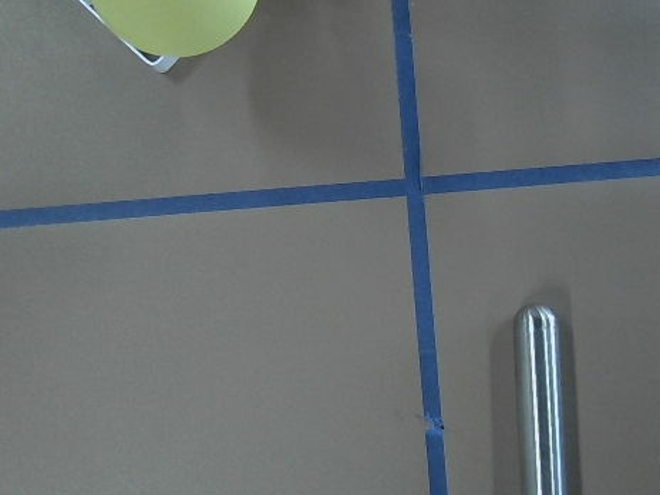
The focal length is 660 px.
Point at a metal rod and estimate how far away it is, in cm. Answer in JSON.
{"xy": [544, 468], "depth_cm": 36.1}
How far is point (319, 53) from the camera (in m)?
0.37
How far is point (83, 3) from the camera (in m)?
0.36
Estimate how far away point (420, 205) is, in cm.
37.2
